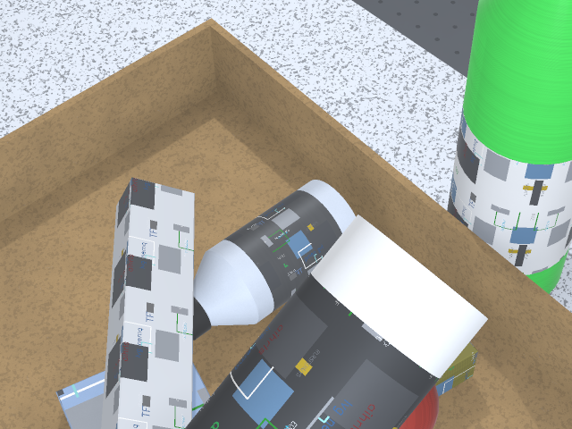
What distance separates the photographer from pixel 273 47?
93.5 cm

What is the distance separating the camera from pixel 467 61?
1.90 metres

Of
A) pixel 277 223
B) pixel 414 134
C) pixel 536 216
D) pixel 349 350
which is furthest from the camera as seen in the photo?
pixel 414 134

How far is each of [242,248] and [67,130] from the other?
0.18m

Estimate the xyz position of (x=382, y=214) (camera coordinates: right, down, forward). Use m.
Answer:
(0.070, 0.000, 0.787)

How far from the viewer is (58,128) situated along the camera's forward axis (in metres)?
0.80

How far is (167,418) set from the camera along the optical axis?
2.049 ft

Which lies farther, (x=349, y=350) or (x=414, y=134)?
(x=414, y=134)

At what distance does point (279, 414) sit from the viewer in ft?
1.76

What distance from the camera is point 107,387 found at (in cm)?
64.9

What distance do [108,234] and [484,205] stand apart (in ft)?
0.94

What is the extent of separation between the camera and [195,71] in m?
0.87

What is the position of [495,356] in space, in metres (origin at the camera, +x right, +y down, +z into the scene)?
(0.143, 0.096, 0.738)

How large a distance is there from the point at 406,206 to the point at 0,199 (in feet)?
0.98

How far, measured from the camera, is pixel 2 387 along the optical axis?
73.2 centimetres

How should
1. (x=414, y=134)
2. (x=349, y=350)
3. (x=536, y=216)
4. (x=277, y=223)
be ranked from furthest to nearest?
(x=414, y=134) > (x=277, y=223) > (x=536, y=216) > (x=349, y=350)

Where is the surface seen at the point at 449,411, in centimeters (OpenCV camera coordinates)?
(10.7, 13.0, 71.3)

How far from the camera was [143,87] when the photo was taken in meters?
0.83

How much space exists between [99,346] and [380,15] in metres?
1.34

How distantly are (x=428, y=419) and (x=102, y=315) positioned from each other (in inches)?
10.21

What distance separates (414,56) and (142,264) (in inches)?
13.98

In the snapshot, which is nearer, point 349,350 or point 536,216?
point 349,350
